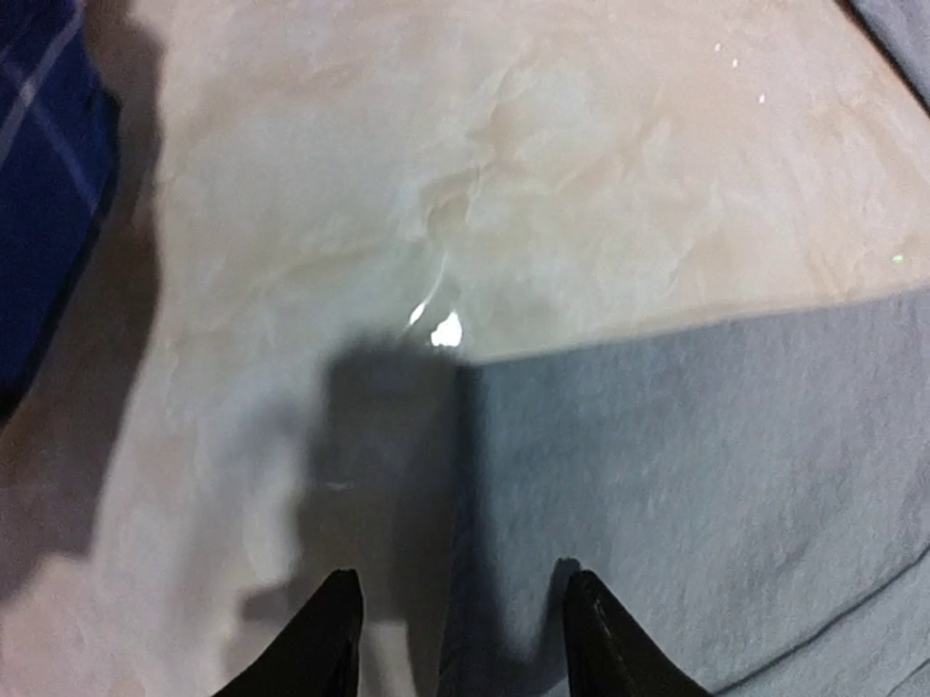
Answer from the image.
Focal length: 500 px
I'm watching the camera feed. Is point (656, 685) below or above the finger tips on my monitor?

Point (656, 685) appears below the finger tips in the picture.

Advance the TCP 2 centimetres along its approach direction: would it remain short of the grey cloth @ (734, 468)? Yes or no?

yes

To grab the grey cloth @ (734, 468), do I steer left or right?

Right, I think.

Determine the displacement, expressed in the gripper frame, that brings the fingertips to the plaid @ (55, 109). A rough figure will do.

Shift 8 centimetres left, 10 centimetres up and 1 centimetre forward.

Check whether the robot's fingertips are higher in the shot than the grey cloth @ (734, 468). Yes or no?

No.

